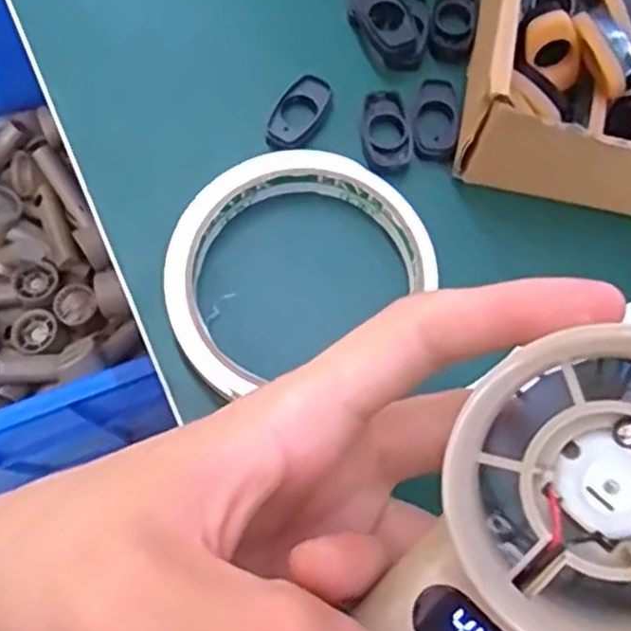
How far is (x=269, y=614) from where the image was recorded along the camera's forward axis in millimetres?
134

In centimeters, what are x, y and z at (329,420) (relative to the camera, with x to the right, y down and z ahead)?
(0.3, 2.3, 16.8)

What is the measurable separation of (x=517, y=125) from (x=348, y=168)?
0.060 m

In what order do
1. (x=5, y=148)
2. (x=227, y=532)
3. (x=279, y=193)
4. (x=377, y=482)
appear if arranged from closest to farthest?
1. (x=227, y=532)
2. (x=377, y=482)
3. (x=279, y=193)
4. (x=5, y=148)

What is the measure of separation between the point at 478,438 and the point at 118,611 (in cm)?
7.2

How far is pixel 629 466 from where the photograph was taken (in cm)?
13.9

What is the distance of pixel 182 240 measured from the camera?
261mm

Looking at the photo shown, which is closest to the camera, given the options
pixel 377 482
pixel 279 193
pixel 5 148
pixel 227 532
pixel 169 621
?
pixel 169 621

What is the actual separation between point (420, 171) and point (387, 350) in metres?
0.136

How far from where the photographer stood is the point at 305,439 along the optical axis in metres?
0.166

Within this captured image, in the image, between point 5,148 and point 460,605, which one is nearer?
point 460,605

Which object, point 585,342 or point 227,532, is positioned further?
point 227,532

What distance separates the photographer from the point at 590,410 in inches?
5.45

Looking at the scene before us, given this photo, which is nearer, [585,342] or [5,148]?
[585,342]

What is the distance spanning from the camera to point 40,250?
873 mm

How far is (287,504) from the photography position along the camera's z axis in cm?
17.4

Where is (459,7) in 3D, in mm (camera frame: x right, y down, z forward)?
(58, -124, 301)

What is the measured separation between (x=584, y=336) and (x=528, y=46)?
17.6 cm

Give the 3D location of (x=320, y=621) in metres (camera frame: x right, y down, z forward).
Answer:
(0.001, 0.055, 0.136)

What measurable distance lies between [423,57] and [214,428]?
19.6cm

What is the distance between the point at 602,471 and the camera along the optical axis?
0.458 feet

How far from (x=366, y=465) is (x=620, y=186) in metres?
0.140

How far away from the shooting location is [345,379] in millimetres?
169
